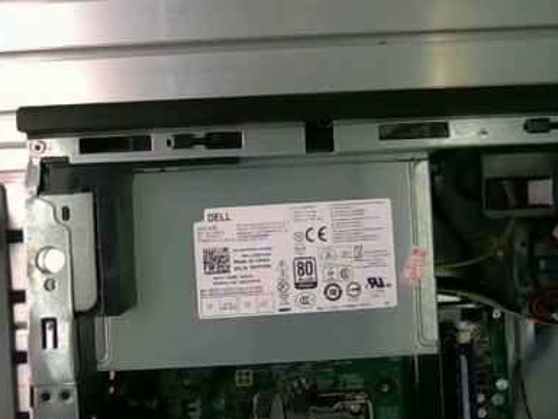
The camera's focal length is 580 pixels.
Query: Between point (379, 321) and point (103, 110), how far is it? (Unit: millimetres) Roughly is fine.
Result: 131 mm
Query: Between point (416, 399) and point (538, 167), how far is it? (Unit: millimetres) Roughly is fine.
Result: 193 mm
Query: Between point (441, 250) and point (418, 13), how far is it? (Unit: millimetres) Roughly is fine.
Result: 159 mm
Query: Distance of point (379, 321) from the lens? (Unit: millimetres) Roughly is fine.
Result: 226 mm
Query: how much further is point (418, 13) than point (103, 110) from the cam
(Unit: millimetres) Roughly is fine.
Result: 182 mm
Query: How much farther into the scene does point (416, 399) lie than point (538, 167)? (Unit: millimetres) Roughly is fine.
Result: 136 mm
